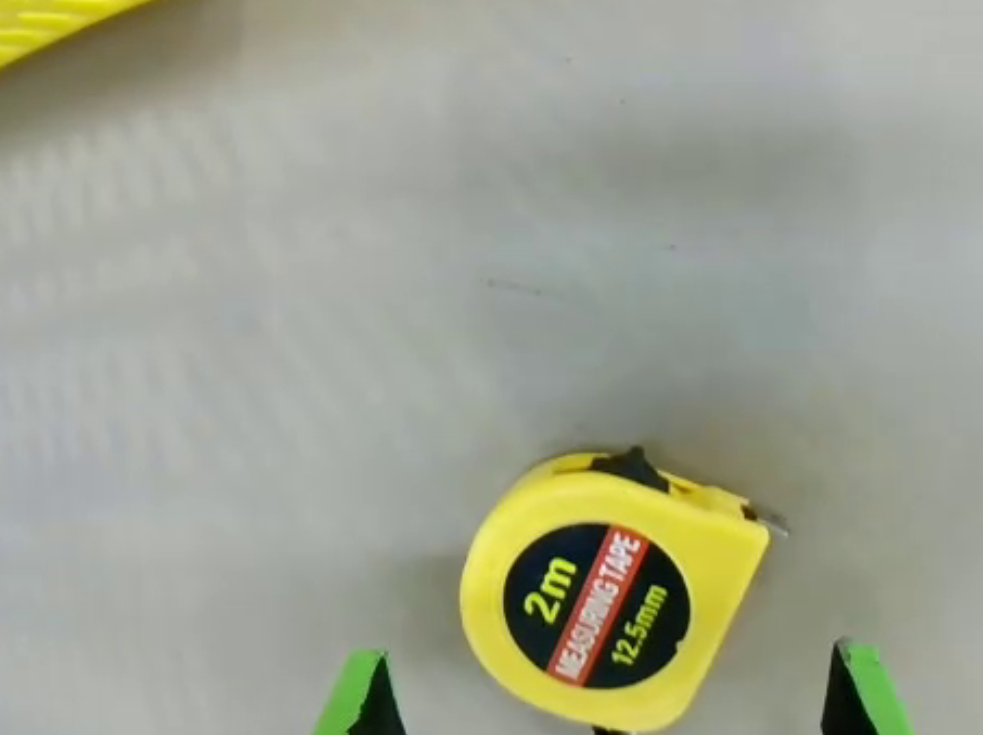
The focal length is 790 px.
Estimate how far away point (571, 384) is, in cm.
17.2
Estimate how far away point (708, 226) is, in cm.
16.2
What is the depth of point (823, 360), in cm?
16.7
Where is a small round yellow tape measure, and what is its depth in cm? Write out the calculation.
Pixel: (613, 564)
Opposite edges: (482, 527), (722, 641)
Size in the image = √((722 - 482)² + (641 - 527)²) = 266 px
Actual size ≈ 5.5 cm
Depth = focal length × actual size / size in the image = 790 × 5.5 / 266 = 16.3 cm
